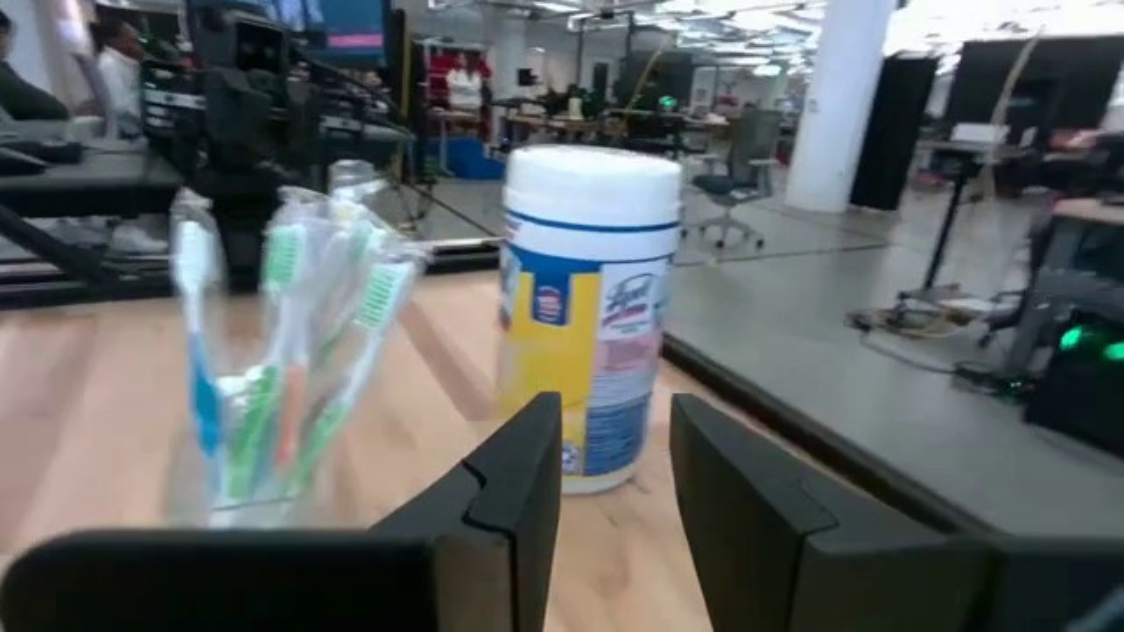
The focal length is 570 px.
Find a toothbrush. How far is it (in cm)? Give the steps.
Position in the image: (287, 244)
Endpoints: (255, 477), (299, 225)
Size in the image = sqrt((299 - 255)^2 + (477 - 225)^2) = 256 px
Physical size: about 11.8 cm
Depth = focal length * physical size / size in the image = 570 * 11.8 / 256 = 26.3 cm
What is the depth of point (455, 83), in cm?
579.2
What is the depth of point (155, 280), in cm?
63.4
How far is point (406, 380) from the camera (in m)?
0.51
